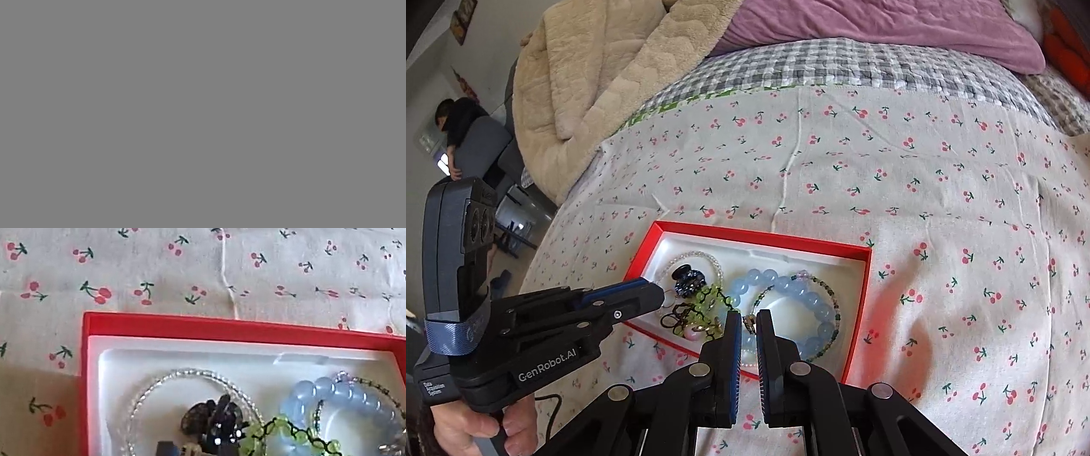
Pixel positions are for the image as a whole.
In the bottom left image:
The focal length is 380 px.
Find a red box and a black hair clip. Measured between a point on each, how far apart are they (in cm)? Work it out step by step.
Red box: at (244, 326), depth ≈ 16.2 cm
Black hair clip: at (222, 425), depth ≈ 14.4 cm
Gap in the image plane ≈ 4.1 cm
Depth gap = 16.2 - 14.4 = 1.8 cm
Total distance = √(gap in the image plane² + depth gap²) = √(4.1² + 1.8²) = 4.5 cm
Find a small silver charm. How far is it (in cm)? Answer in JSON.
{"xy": [395, 445], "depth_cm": 17.7}
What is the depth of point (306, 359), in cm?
18.2
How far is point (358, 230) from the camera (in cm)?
29.1
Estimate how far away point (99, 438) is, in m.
0.134
